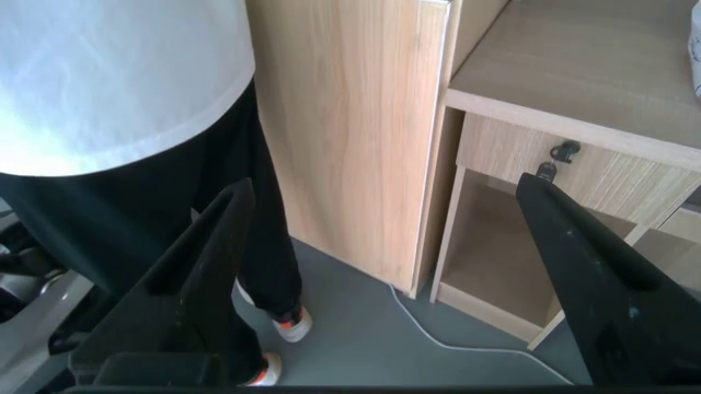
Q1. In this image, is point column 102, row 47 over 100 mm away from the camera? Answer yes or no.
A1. Yes.

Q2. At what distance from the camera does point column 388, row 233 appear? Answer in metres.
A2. Maybe 0.793 m.

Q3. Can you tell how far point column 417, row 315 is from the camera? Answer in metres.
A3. That's 0.969 m.

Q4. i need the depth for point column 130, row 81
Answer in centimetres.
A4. Around 31.1 cm.

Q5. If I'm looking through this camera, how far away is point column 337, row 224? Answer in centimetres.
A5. Close to 86.4 cm.

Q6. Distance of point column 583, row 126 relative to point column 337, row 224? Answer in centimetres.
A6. 54.9 cm

